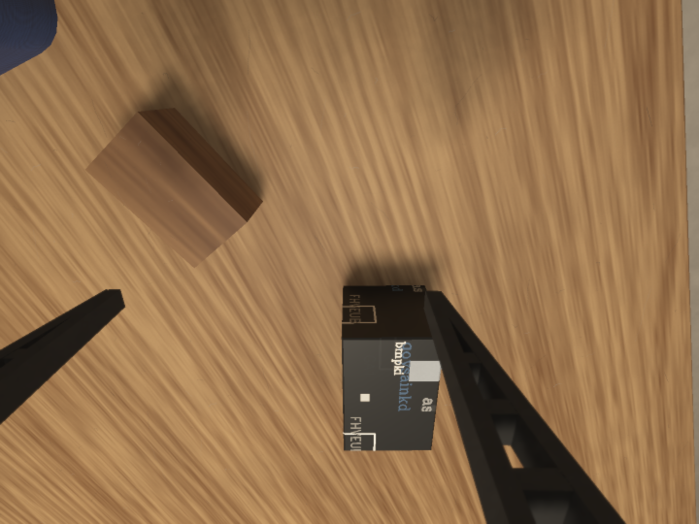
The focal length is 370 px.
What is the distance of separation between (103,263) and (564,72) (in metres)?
0.243

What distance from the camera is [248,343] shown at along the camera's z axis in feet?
0.730

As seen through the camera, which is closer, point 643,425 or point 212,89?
point 212,89

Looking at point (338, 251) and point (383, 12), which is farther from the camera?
point (338, 251)

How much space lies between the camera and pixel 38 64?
0.161 m

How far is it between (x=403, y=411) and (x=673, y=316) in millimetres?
169

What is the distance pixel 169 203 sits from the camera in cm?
15.3

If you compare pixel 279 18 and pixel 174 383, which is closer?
pixel 279 18

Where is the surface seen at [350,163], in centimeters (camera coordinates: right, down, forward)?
(0.1, -4.7, 17.9)

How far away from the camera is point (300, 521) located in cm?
29.4

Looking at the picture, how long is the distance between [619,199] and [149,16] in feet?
0.755

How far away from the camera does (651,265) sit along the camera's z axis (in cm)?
20.2

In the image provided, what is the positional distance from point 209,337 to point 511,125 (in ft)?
0.643

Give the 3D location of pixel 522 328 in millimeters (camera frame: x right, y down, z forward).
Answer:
(101, 39, 219)

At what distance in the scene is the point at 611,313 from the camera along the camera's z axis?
0.704 ft

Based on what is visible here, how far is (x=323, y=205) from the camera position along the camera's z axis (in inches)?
7.38

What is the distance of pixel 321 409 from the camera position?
0.804ft
